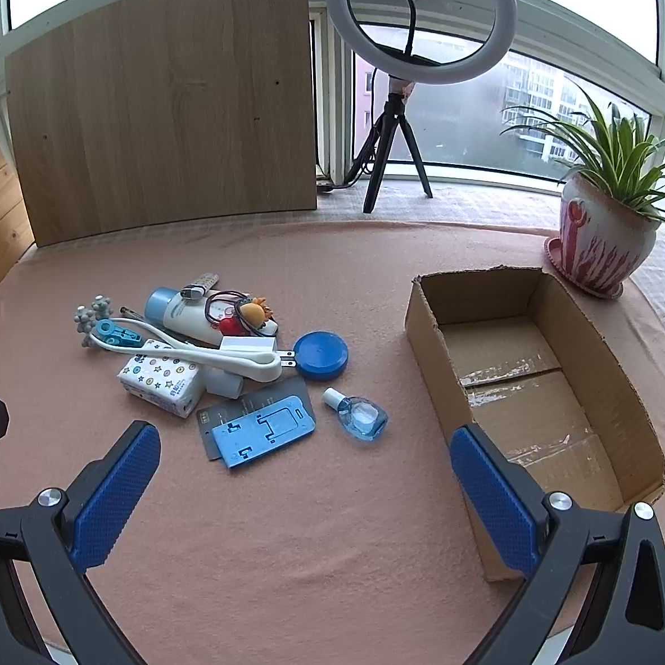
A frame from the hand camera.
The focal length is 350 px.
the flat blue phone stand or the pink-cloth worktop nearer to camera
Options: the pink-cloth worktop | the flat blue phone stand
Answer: the pink-cloth worktop
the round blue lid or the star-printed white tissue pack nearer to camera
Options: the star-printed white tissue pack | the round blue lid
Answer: the star-printed white tissue pack
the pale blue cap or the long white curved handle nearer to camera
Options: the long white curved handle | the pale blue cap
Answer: the long white curved handle
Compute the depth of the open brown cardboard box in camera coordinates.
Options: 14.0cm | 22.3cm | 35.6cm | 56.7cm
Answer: 22.3cm
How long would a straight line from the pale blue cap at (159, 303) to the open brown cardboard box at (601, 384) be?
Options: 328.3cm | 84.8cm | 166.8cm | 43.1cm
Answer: 43.1cm
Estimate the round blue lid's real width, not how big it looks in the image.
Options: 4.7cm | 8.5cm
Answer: 4.7cm
